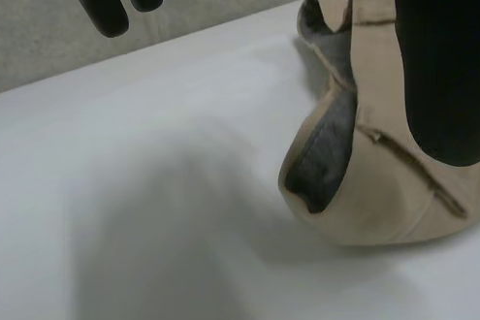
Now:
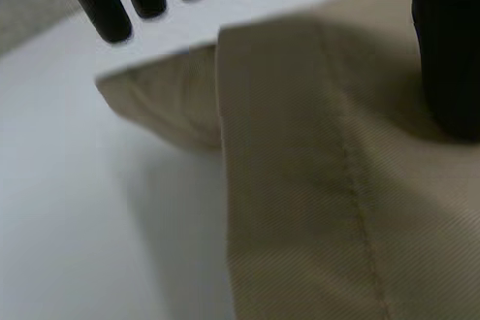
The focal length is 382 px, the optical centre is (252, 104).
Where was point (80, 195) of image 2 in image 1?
out of view
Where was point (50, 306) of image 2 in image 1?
out of view
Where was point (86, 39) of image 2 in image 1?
[17, 115]
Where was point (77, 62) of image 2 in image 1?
out of view
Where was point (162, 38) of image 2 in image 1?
[84, 134]
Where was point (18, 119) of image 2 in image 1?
out of view
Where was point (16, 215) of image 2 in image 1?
out of view
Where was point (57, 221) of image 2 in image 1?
out of view
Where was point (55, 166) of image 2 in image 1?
out of view
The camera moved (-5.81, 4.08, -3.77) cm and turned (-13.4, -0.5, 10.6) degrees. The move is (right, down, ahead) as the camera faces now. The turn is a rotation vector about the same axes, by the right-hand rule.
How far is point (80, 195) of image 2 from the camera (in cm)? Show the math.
Match in image 1: out of view, so can't triangulate
Depth ≈ 27.1 cm
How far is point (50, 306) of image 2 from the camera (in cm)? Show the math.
Match in image 1: out of view, so can't triangulate
Depth ≈ 21.7 cm
